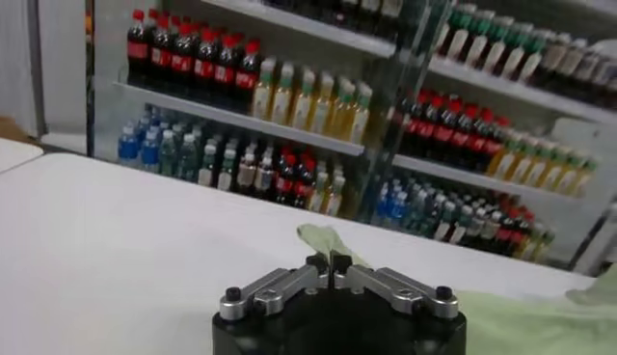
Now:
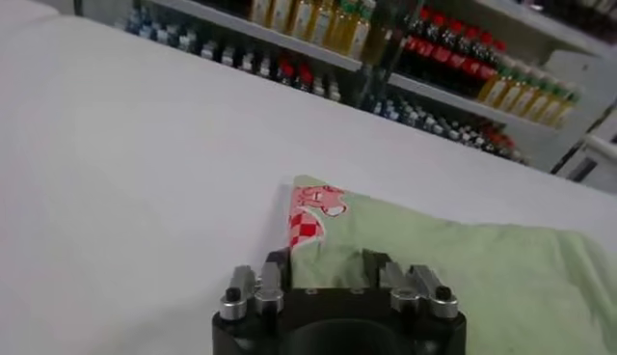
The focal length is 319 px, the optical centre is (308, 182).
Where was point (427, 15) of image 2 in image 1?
[425, 99]
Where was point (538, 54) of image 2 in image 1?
[543, 123]
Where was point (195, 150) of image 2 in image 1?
[149, 325]
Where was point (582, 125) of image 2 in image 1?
[605, 193]
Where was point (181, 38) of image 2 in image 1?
[186, 135]
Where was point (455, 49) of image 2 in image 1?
[456, 128]
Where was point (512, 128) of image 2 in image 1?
[529, 200]
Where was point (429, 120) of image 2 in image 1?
[439, 197]
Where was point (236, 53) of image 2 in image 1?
[240, 144]
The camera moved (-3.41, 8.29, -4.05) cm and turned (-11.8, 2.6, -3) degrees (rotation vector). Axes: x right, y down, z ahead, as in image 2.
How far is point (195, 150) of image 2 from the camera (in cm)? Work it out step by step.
Match in image 1: (149, 325)
Lens distortion: small
With the camera's turn undone = (149, 325) rotated by (11.8, -2.6, 3) degrees = (136, 246)
Shift in y = 246 − 150 = 96 px
Pixels from centre = 246 − 182 = 64 px
Depth = (focal length × move down − pixels from centre × move ahead) / shift = (319 × 8.29 − 64 × (-4.05)) / 96 = (2644.51 − (-259.2)) / 96 = 2903.71 / 96 = 30.2 cm
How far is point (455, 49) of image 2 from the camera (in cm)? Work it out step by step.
Match in image 1: (456, 128)
Lens distortion: small
With the camera's turn undone = (456, 128) rotated by (11.8, -2.6, 3) degrees = (451, 67)
Shift in y = 67 − 49 = 18 px
Pixels from centre = 67 − 182 = -115 px
Depth = (focal length × move down − pixels from centre × move ahead) / shift = (319 × 8.29 − (-115) × (-4.05)) / 18 = (2644.51 − 465.75) / 18 = 2178.76 / 18 = 121.0 cm
